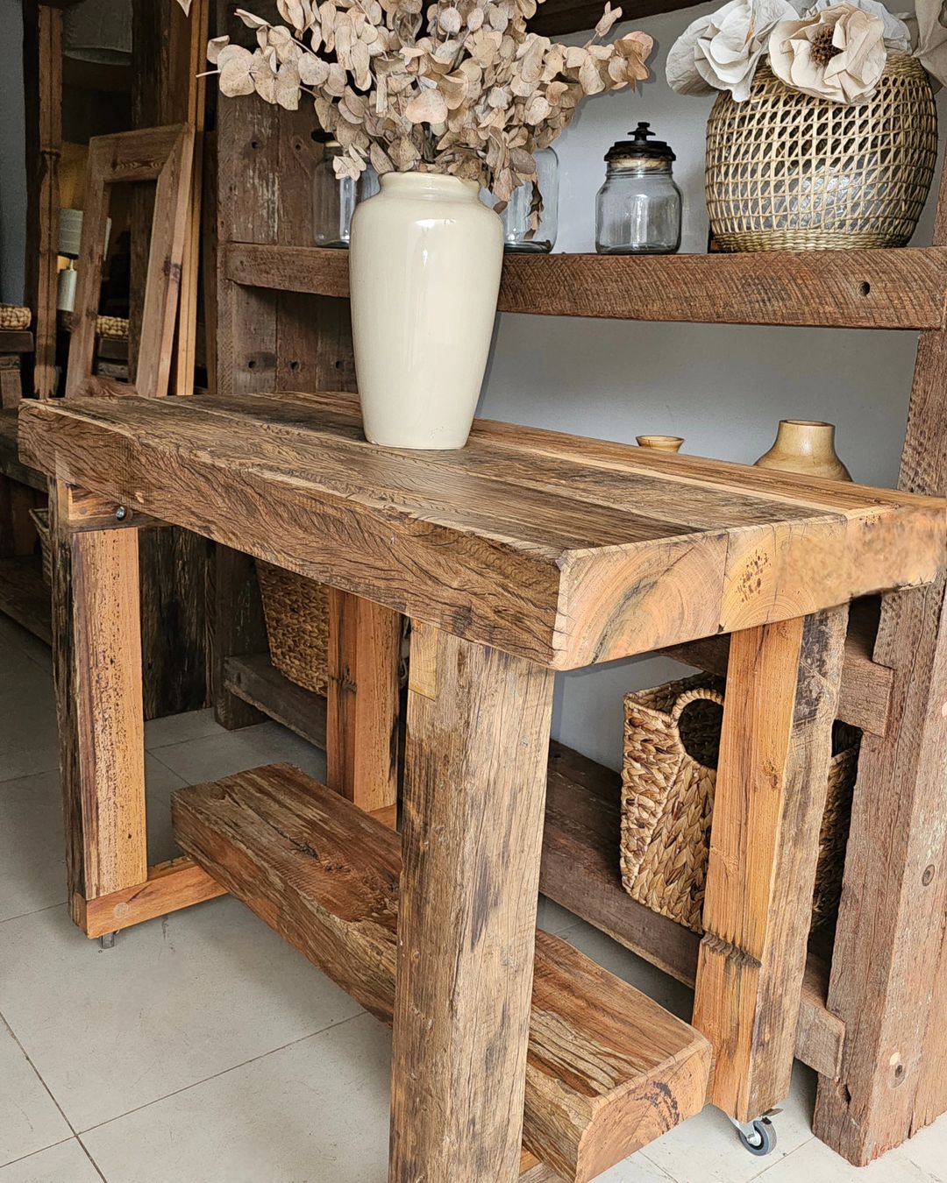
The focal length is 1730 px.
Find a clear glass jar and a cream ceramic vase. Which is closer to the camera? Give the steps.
Clear glass jar: at (638, 199), depth ≈ 255.4 cm
Cream ceramic vase: at (423, 308), depth ≈ 226.9 cm
Depths: 226.9 < 255.4
Closer: cream ceramic vase
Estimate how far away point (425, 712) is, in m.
1.91
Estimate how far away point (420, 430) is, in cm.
236.2
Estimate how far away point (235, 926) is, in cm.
285.4
